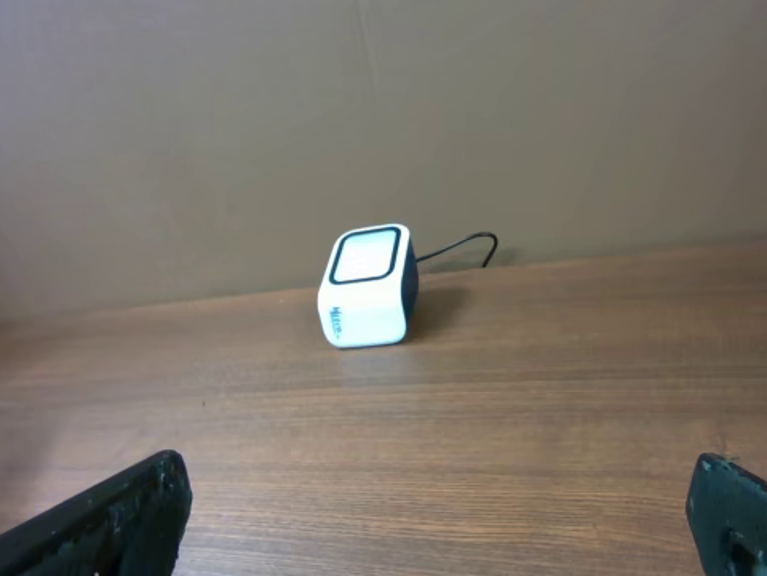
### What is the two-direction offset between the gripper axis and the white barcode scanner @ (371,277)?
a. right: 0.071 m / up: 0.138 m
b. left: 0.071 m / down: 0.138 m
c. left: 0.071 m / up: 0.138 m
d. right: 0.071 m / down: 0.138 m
b

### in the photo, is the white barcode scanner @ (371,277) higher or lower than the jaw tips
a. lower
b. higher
b

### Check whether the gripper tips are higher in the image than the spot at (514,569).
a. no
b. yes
b

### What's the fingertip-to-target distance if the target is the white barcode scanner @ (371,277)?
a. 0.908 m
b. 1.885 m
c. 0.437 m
c

